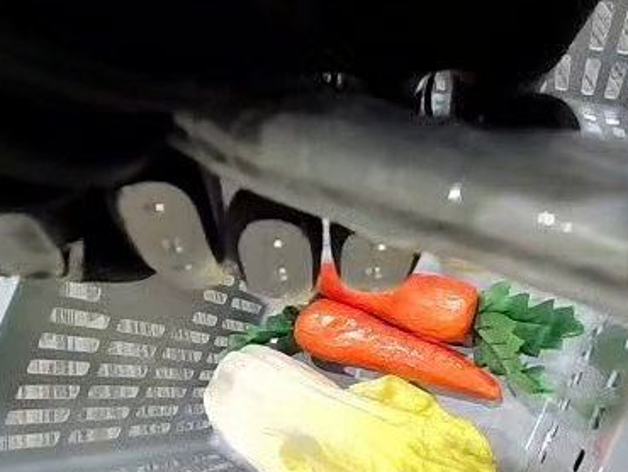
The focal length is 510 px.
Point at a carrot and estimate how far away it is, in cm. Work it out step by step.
Pixel: (430, 360)
Edge pixels: (298, 319), (499, 387)
Span in pixels = sqrt((499 - 298)^2 + (387 - 319)^2) = 212 px
True span: about 13.7 cm
Distance = focal length * true span / span in pixels = 510 * 13.7 / 212 = 33.0 cm
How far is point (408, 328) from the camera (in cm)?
35.1
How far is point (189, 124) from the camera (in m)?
0.07
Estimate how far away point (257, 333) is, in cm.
36.4
